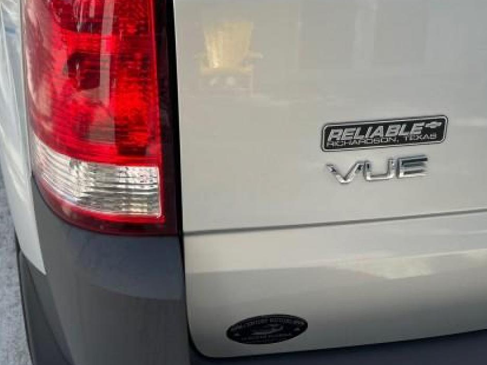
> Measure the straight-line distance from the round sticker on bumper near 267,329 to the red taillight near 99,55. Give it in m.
0.47
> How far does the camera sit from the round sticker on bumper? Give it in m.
1.53
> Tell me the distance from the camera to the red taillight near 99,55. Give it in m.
1.45
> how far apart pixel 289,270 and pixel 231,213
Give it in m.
0.12
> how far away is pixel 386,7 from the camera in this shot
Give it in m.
1.45
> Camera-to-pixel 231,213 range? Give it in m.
1.49
